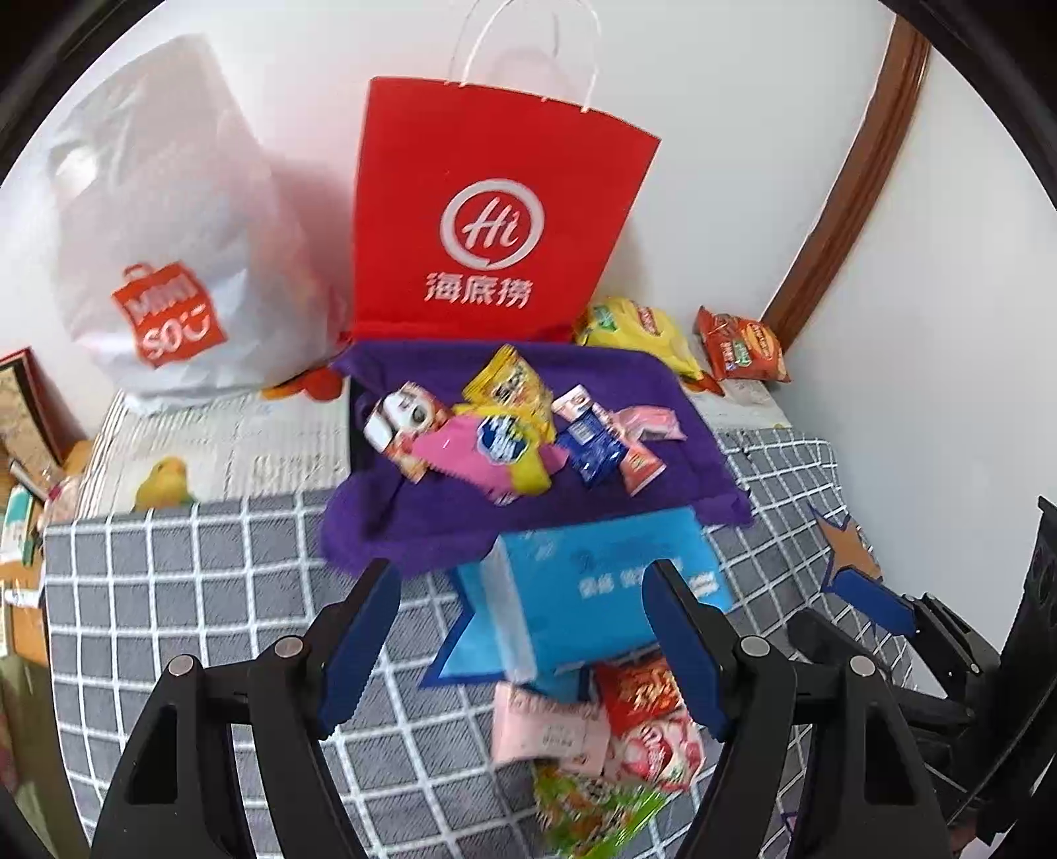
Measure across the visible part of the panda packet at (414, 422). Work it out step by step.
Actual size ≈ 5.6 cm
Endpoints: (385, 456), (437, 397)
Apparent size = √((437 - 385)² + (456 - 397)²) = 79 px
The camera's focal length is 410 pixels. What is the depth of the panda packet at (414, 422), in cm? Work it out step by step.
Depth = focal length · actual size / apparent size = 410 · 5.6 / 79 = 29.1 cm
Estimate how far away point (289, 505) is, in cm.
25.6
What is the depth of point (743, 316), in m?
0.622
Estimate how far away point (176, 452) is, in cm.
25.6
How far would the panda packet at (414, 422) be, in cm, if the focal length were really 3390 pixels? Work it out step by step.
Depth = focal length · actual size / apparent size = 3390 · 5.6 / 79 = 240.3 cm
